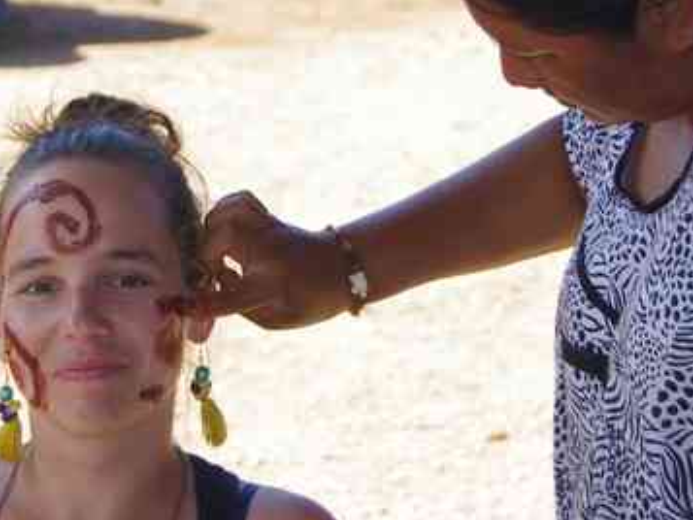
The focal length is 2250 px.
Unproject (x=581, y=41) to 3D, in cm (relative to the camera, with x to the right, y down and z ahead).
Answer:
(18, -17, 173)

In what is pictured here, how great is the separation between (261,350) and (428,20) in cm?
491

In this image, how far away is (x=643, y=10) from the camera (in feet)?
5.64

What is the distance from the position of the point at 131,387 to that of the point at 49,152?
266mm

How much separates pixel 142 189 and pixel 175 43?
7.43 metres

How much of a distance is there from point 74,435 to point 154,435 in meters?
0.08

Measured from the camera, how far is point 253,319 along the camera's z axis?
237cm

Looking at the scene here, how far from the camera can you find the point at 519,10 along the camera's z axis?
5.67ft

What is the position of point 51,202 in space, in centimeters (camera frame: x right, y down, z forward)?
(-29, -6, 217)

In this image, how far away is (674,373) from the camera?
1.76 meters

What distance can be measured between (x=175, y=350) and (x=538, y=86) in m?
0.51

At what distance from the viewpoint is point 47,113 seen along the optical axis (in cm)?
235

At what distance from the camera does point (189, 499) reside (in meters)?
2.14

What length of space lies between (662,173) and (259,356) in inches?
144

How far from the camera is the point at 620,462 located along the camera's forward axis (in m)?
1.87

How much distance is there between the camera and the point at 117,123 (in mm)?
2269

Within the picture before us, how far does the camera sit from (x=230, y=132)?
24.9ft

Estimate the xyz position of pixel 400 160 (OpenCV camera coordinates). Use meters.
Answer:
(0.17, -0.32, 7.23)
